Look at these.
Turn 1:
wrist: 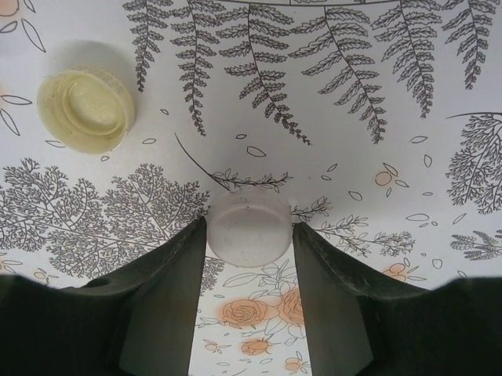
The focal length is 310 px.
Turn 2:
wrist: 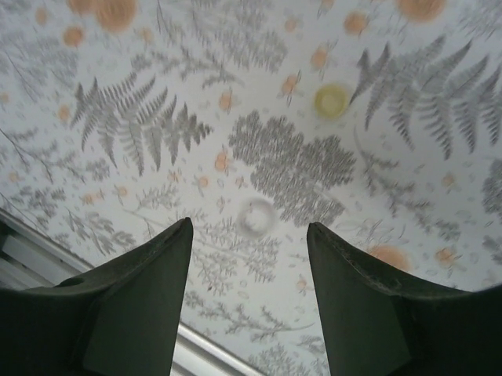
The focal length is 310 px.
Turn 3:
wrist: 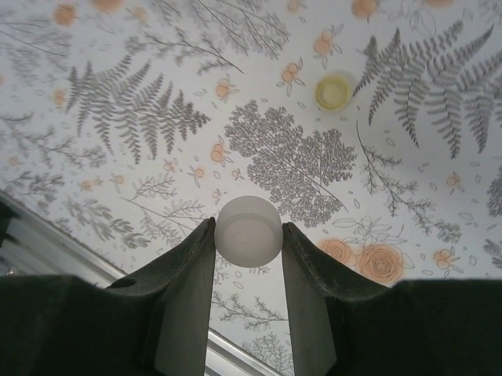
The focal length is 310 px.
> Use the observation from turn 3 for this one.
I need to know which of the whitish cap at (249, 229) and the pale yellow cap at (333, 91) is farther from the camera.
The pale yellow cap.
